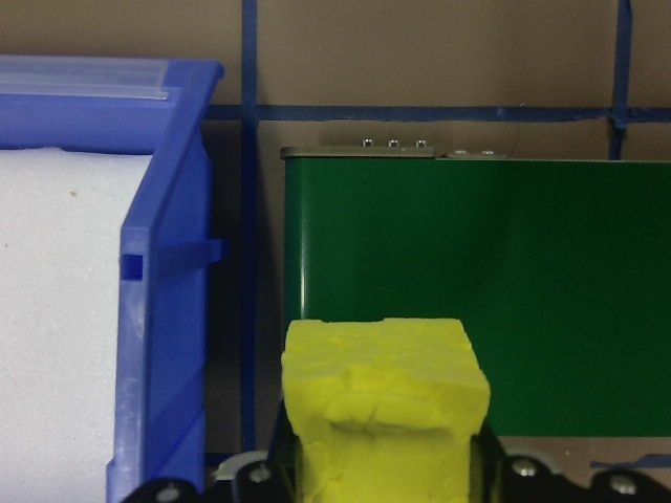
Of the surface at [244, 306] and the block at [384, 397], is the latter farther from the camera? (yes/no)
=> no
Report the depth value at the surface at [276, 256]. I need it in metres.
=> I'd estimate 0.31m.
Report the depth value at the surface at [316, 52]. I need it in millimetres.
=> Its depth is about 296mm.
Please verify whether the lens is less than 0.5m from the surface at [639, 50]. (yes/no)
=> yes
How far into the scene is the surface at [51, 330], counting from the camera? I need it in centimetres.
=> Its depth is about 28cm.
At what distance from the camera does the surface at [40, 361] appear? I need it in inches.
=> It's about 11in away.
